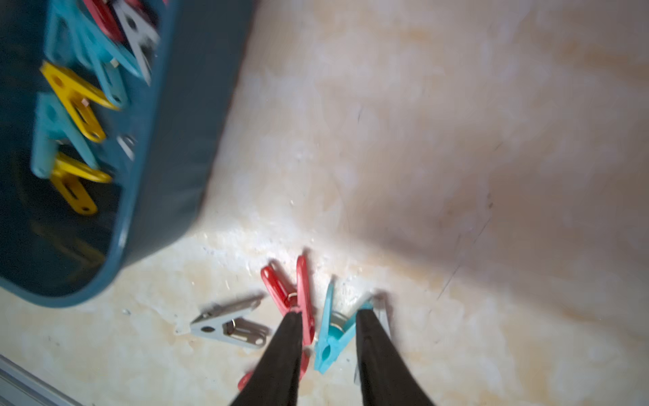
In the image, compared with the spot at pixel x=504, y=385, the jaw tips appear higher.
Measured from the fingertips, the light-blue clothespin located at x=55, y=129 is 0.23 meters away.
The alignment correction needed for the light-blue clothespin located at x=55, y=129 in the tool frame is 0.20 meters left and 0.06 meters up.
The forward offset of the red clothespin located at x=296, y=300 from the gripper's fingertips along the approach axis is 0.05 meters.
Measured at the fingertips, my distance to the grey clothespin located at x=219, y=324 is 0.11 meters.
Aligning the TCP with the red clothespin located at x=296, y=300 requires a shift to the left.
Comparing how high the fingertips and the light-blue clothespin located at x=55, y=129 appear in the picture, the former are lower.
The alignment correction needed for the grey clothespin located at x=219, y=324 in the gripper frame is 0.08 meters left and 0.06 meters down.
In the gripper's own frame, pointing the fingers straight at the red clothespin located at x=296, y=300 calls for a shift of 0.02 meters left and 0.04 meters down.
